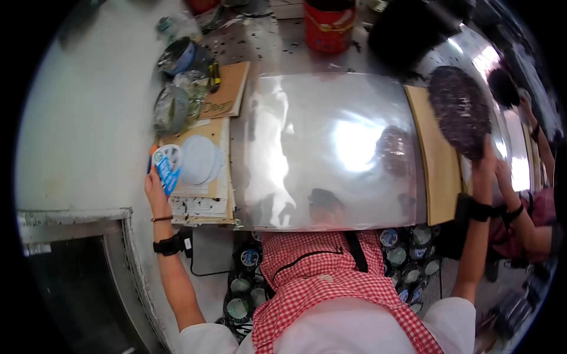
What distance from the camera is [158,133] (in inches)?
19.38

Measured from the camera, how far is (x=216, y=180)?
48.6cm

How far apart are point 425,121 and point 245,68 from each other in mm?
582

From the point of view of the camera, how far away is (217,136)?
0.491 meters

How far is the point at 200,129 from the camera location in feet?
1.658

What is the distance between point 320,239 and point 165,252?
411mm

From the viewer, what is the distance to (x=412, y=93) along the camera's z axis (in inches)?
16.37

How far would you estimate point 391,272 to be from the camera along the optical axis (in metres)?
0.914

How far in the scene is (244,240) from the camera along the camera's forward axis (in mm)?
1113

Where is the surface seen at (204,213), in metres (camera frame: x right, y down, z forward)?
(-0.260, 0.092, 0.490)

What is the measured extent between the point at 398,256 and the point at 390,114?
959mm

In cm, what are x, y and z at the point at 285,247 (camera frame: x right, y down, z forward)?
(-1.9, 18.8, 50.7)

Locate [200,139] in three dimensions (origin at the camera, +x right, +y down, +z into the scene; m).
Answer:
(-0.282, -0.133, 0.498)

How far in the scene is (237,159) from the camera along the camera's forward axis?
1.624 ft

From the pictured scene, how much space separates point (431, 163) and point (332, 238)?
36.6 centimetres

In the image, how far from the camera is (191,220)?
1.640 feet
